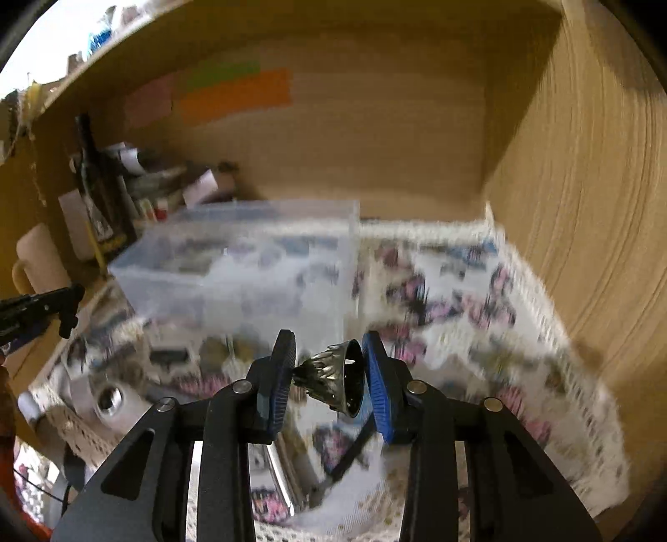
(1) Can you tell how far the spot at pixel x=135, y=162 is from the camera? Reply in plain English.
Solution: 11.8 in from the camera.
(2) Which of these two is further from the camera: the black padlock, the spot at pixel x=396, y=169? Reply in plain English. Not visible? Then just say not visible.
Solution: not visible
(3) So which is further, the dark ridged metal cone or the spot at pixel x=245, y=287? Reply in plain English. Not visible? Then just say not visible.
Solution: The spot at pixel x=245, y=287 lies farther out.
